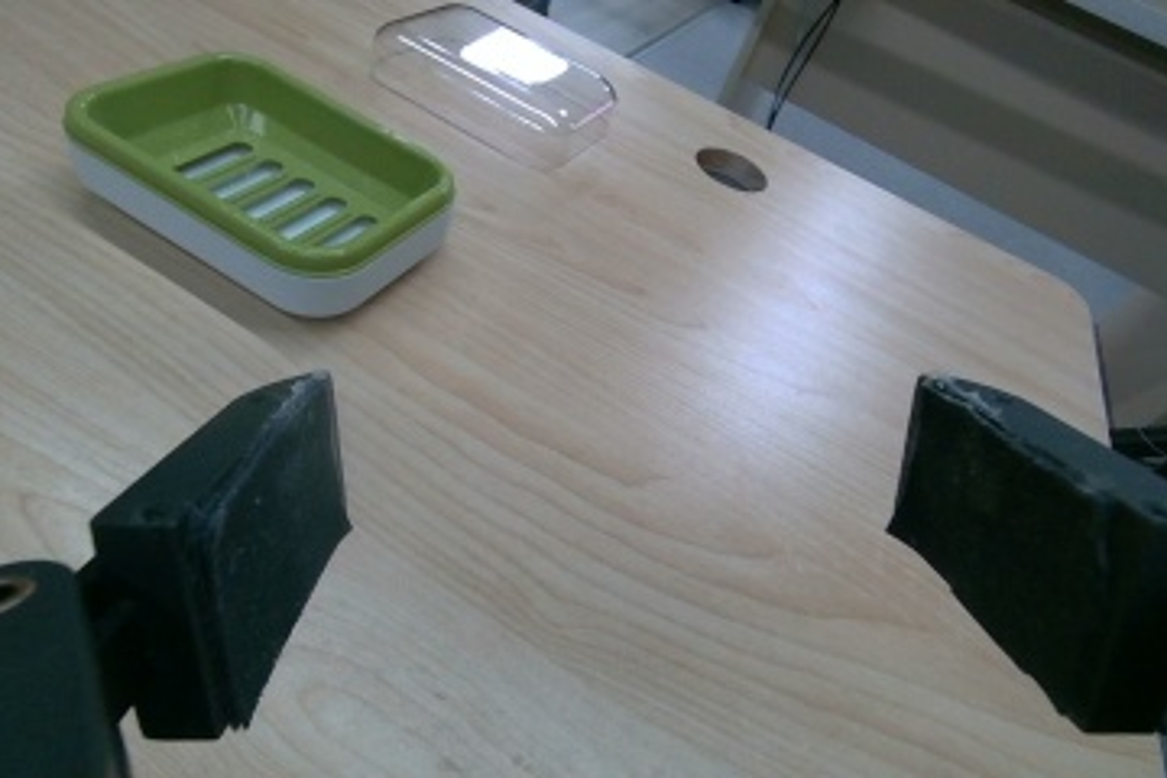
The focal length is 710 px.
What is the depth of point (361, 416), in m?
0.244
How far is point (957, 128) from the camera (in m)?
1.357
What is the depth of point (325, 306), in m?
0.253
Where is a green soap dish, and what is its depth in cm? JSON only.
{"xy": [222, 153], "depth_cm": 30.3}
